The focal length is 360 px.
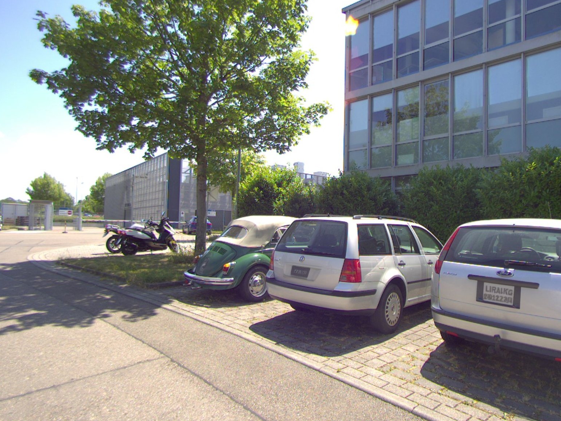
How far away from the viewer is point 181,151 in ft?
34.0

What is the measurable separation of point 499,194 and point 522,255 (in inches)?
215

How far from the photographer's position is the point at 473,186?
9.75 m

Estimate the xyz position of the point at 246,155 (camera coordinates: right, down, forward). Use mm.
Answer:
(-1917, -3032, 20954)

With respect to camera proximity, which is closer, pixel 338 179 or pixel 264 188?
pixel 338 179

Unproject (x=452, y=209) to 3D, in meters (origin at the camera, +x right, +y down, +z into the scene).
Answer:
(4.87, -0.03, 9.88)

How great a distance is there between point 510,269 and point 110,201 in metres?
71.0

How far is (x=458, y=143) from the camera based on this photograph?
1312 cm

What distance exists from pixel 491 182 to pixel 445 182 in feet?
4.89

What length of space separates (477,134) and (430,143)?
1.72m

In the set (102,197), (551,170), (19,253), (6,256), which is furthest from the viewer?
(102,197)

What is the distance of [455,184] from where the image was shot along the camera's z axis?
966 centimetres

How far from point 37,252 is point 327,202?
9.63 meters

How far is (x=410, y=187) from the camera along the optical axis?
1069cm

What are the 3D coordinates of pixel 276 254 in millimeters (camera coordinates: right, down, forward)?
(-48, 580, 4916)

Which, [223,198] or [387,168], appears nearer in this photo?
[387,168]

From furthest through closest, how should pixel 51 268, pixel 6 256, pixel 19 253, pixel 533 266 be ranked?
1. pixel 19 253
2. pixel 6 256
3. pixel 51 268
4. pixel 533 266

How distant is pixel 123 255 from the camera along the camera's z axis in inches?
430

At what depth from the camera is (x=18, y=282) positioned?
765 centimetres

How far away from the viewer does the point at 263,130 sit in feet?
37.5

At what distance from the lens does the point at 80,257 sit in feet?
33.2

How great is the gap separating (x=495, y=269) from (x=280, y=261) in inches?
101

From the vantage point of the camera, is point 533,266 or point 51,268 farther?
point 51,268
